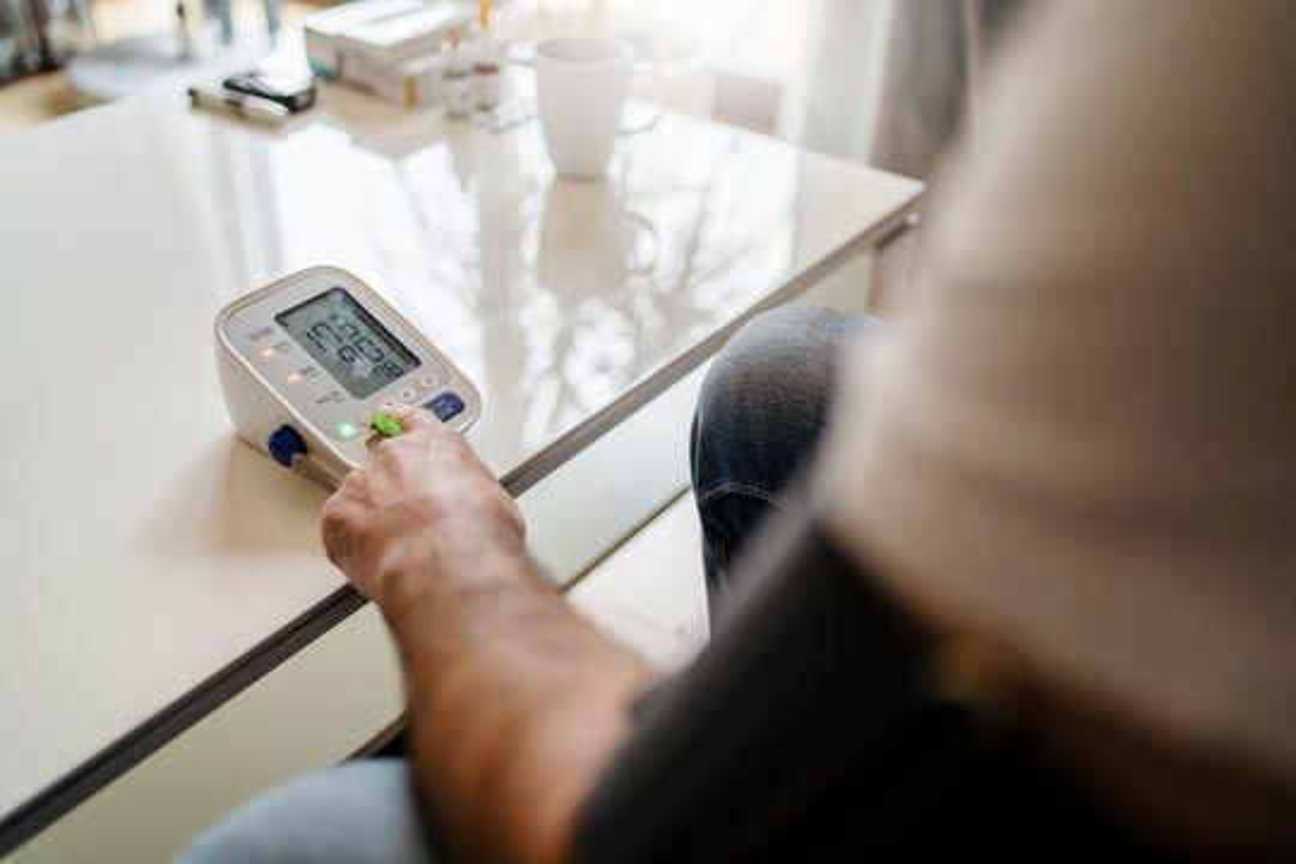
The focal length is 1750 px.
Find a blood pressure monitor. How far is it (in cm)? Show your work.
Pixel: (330, 370)
Edge pixels: (217, 351), (481, 399)
Span in the image = √((481 − 217)² + (399 − 351)²) = 268 px
Real span ≈ 14.5 cm
Depth = focal length × real span / span in the image = 1750 × 14.5 / 268 = 94.7 cm
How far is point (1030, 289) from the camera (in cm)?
67.4
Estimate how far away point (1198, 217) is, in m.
0.666
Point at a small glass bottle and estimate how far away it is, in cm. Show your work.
Pixel: (459, 80)
Edge pixels: (457, 32), (459, 116)
Span in the image = √((459 − 457)² + (116 − 32)²) = 84 px
Real span ≈ 6.1 cm
Depth = focal length × real span / span in the image = 1750 × 6.1 / 84 = 127.1 cm
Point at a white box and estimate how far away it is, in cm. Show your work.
Pixel: (399, 78)
Edge pixels: (346, 73), (440, 82)
Span in the image = √((440 − 346)² + (82 − 73)²) = 94 px
Real span ≈ 6.9 cm
Depth = focal length × real span / span in the image = 1750 × 6.9 / 94 = 128.5 cm
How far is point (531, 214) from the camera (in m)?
1.165
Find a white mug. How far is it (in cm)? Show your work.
Pixel: (584, 102)
Edge pixels: (582, 178), (584, 37)
Span in the image = √((584 − 582)² + (178 − 37)²) = 141 px
Real span ≈ 9.5 cm
Depth = focal length × real span / span in the image = 1750 × 9.5 / 141 = 117.9 cm
